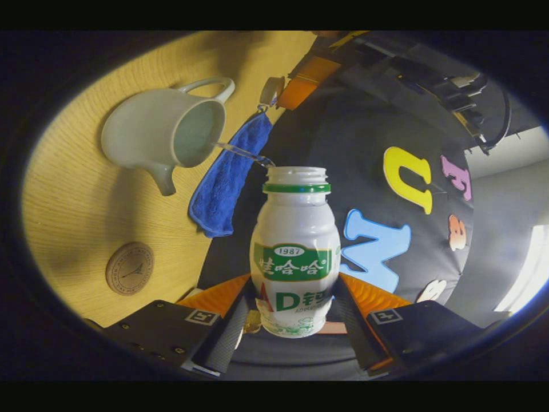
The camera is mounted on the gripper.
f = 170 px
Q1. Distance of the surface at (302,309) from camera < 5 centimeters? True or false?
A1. false

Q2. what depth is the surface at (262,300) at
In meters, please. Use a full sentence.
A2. From the lens, the surface at (262,300) is about 0.111 meters away.

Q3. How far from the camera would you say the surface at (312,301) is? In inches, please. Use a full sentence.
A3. From the lens, the surface at (312,301) is about 4.0 inches away.

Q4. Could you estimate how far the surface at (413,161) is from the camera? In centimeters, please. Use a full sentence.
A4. The estimated depth of the surface at (413,161) from the camera is 53.5 centimeters.

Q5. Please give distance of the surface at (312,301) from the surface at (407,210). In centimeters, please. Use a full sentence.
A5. As the crow flies, the surface at (312,301) to the surface at (407,210) is 66.6 centimeters.

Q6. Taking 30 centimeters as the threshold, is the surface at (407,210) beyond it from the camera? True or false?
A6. true

